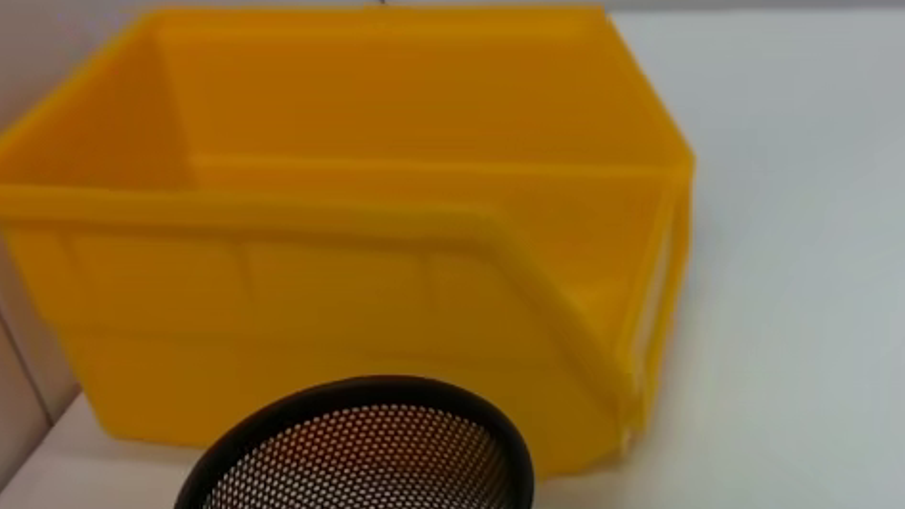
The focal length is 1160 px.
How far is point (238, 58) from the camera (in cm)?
46.0
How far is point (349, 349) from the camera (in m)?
0.38
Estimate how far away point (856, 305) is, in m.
0.46
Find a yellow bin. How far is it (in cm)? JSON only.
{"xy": [259, 205], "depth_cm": 34.0}
